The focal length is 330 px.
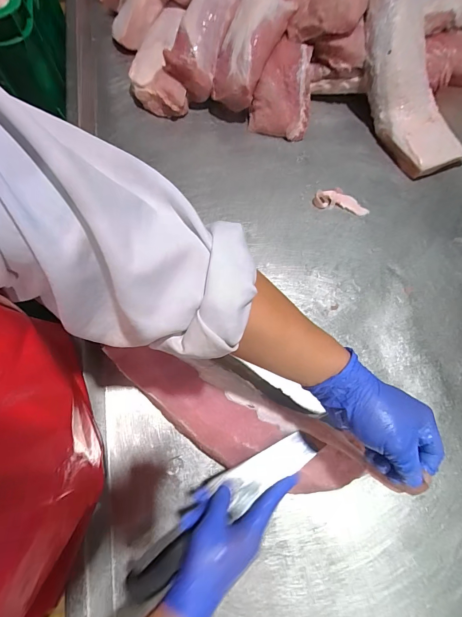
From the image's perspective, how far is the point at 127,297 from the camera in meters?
0.238

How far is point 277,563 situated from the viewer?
0.440m

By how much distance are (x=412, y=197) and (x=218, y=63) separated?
1.576 feet

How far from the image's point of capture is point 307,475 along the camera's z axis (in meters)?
0.429

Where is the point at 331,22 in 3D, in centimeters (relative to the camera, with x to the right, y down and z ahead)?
(20.4, -57.8, 66.8)

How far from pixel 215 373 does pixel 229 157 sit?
1.493ft

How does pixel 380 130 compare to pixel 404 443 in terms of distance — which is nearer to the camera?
pixel 404 443

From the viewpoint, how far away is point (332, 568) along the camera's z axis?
17.26 inches

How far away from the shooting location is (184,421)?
0.456 metres

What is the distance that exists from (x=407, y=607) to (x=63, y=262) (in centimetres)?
57.6

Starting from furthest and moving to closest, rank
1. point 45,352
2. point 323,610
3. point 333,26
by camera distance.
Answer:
point 333,26 > point 323,610 > point 45,352

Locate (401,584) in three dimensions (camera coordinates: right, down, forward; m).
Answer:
(0.225, 0.363, 0.434)

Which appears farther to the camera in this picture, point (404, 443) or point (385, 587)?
point (385, 587)

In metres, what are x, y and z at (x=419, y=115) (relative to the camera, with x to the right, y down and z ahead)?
(0.392, -0.400, 0.686)

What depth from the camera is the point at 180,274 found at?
25.0 cm

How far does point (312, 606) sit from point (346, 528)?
10.2 cm

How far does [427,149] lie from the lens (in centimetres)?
67.4

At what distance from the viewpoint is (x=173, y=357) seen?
464mm

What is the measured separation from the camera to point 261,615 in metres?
0.420

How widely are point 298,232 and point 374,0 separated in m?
0.529

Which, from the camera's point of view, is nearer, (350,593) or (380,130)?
(350,593)

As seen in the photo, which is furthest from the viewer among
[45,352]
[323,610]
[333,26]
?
[333,26]

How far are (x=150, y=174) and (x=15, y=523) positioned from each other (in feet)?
0.863
